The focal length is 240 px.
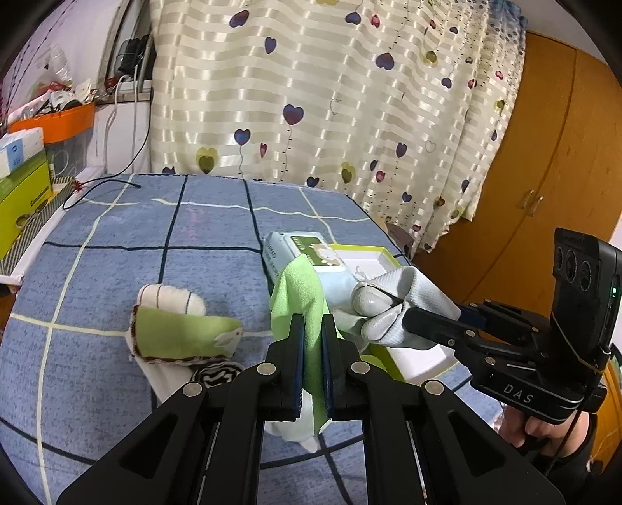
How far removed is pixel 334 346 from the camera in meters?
0.091

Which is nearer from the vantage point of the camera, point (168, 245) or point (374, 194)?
point (168, 245)

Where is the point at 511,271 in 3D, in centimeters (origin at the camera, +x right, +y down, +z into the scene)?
(87.8, 4.7, 75.7)

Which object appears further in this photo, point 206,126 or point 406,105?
point 406,105

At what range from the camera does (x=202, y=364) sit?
0.211 metres

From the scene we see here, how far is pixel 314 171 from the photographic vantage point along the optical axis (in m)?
0.744

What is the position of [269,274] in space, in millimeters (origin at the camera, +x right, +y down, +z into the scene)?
(-62, 21, 369)

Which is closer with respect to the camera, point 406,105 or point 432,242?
point 406,105

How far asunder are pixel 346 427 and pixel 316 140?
2.357 feet

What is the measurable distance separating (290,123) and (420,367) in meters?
0.710

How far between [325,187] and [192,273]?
0.614m

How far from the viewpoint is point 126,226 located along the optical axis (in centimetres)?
33.7

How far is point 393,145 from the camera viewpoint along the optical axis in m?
0.806

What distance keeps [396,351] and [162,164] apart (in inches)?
26.62

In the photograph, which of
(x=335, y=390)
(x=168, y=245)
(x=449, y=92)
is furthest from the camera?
(x=449, y=92)

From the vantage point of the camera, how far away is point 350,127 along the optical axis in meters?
0.687

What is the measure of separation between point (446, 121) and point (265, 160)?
716 mm

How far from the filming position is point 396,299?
0.159 meters

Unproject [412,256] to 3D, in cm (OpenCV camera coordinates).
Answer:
(54.5, -2.3, 117.6)

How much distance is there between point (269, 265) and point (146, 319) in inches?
8.58

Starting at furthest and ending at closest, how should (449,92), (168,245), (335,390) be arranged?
1. (449,92)
2. (168,245)
3. (335,390)

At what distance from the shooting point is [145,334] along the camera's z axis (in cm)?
16.7

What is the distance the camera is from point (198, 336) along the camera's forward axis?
0.660 ft
